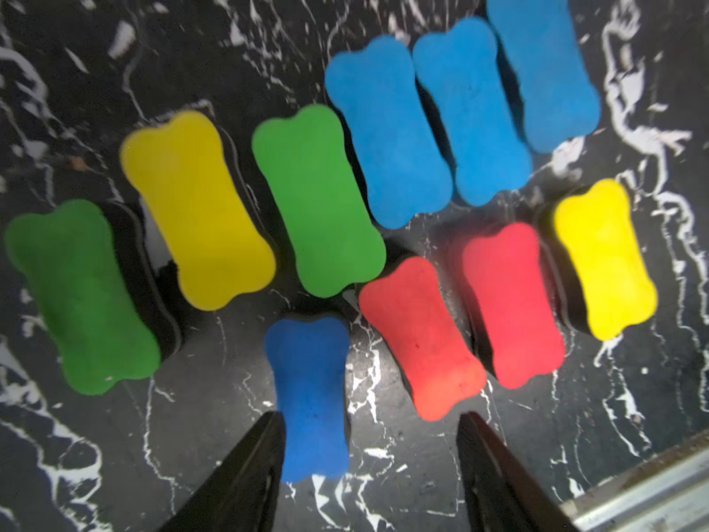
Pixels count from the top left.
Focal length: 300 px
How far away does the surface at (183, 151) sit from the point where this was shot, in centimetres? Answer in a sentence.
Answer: Measured from the camera, the surface at (183, 151) is 12.0 cm away.
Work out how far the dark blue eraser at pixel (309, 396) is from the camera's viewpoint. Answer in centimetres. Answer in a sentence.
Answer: Along the camera's viewing axis, the dark blue eraser at pixel (309, 396) is 13.3 cm out.
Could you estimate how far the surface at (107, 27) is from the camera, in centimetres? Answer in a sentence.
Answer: Relative to the camera, the surface at (107, 27) sits at a depth of 13.0 cm.
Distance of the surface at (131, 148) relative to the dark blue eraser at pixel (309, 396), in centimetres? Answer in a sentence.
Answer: The dark blue eraser at pixel (309, 396) and the surface at (131, 148) sit about 11.7 cm from each other.
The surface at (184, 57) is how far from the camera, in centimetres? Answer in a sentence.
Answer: The surface at (184, 57) has a depth from the camera of 13.3 cm.
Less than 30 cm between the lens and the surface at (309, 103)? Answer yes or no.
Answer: yes
